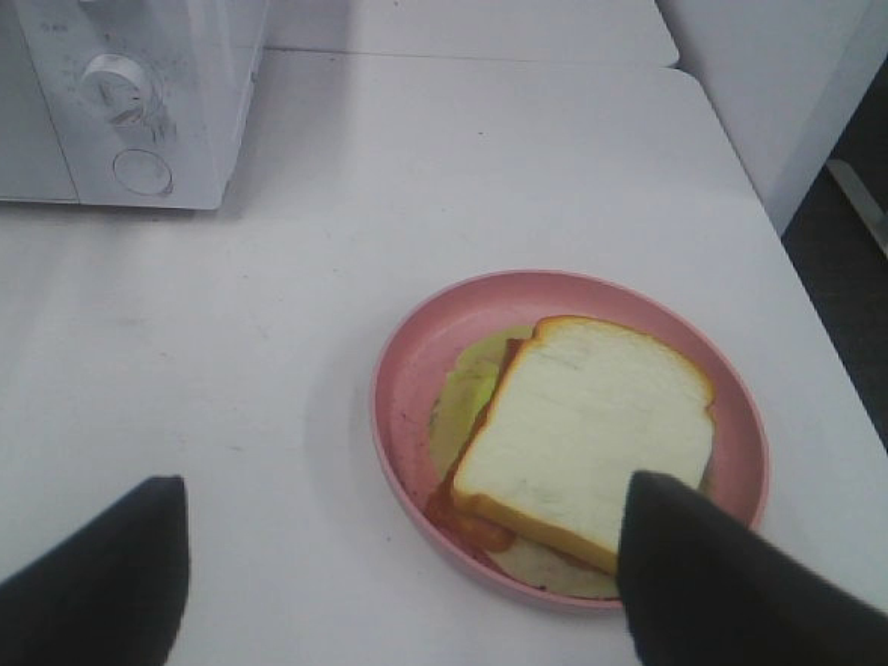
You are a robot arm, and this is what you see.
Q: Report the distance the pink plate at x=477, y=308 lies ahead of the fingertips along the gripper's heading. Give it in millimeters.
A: 333 millimeters
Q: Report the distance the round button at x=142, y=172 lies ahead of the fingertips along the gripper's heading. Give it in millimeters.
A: 393 millimeters
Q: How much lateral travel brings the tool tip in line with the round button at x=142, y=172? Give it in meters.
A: left 0.160 meters
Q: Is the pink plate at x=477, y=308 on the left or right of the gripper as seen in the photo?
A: right
